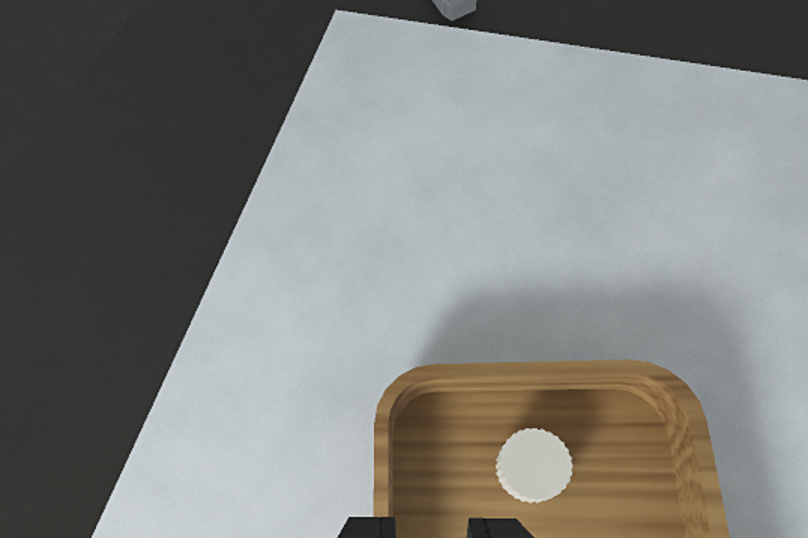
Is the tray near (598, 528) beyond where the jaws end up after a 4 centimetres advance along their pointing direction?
yes
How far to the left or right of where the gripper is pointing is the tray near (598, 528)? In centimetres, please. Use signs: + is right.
7.4
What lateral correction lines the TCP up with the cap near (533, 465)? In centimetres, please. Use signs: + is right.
4.9
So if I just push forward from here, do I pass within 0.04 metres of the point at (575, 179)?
no
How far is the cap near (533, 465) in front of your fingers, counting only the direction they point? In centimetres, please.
9.4
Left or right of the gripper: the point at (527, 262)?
right
